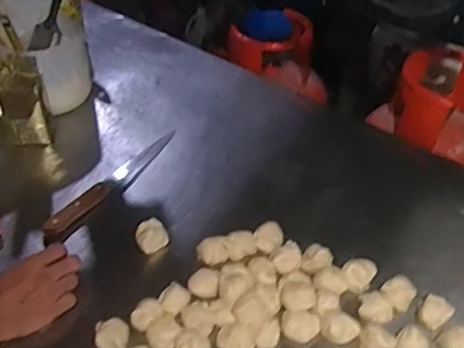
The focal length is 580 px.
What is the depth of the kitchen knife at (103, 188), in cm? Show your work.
Edge pixels: (44, 240), (175, 131)
True size parallel to the image plane: about 29.5 cm
Size in pixels = sqrt((175 - 44)^2 + (240 - 131)^2) = 170 px
Distance from the camera = focal length * true size / size in pixels = 580 * 29.5 / 170 = 100.6 cm
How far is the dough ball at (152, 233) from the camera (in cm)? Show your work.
Edge pixels: (141, 221), (158, 251)
True size parallel to the image plane: about 5.2 cm
Size in pixels = sqrt((158 - 141)^2 + (251 - 221)^2) = 34 px
Distance from the camera = focal length * true size / size in pixels = 580 * 5.2 / 34 = 88.7 cm
